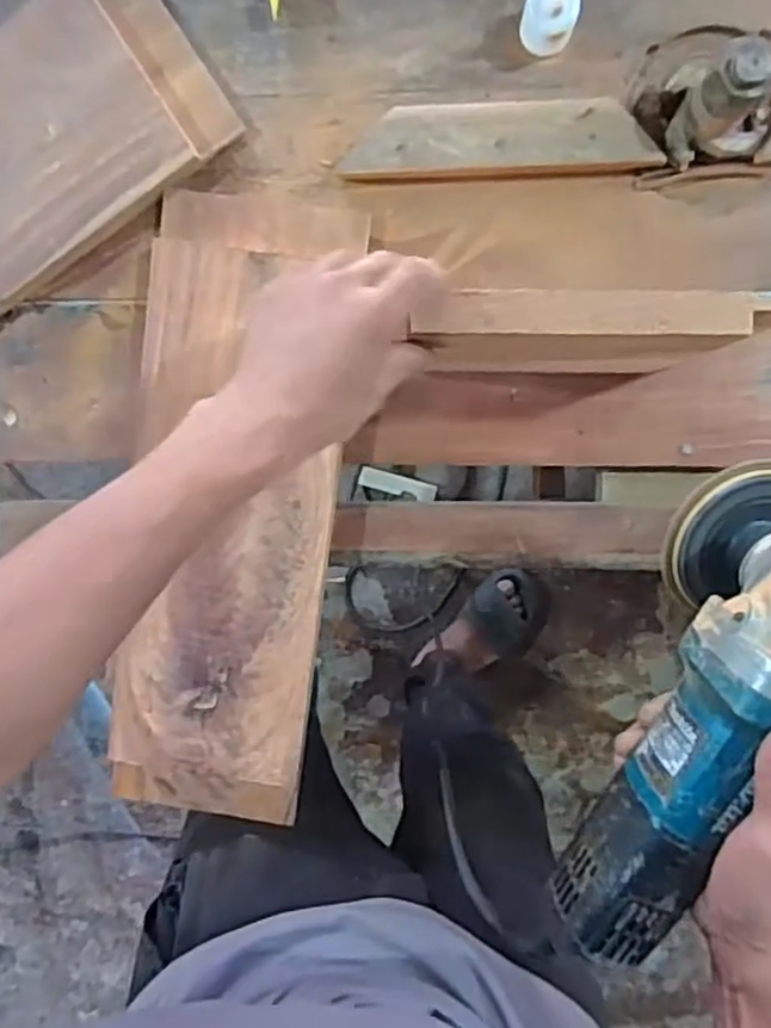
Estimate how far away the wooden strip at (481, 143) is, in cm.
56.2
